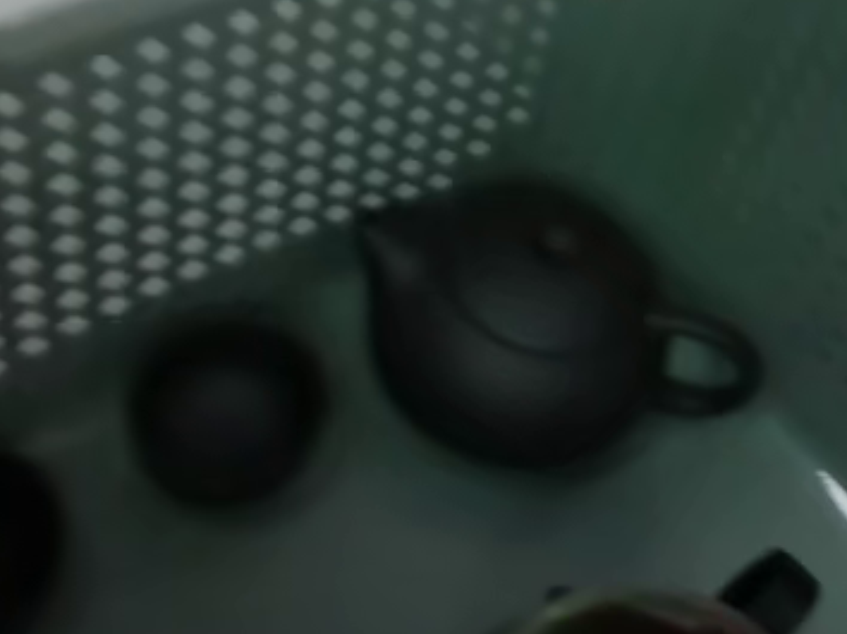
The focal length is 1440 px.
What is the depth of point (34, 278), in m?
0.319
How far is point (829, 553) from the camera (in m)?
0.386
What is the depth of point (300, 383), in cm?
36.4
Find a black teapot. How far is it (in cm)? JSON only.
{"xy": [522, 328], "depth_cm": 35.2}
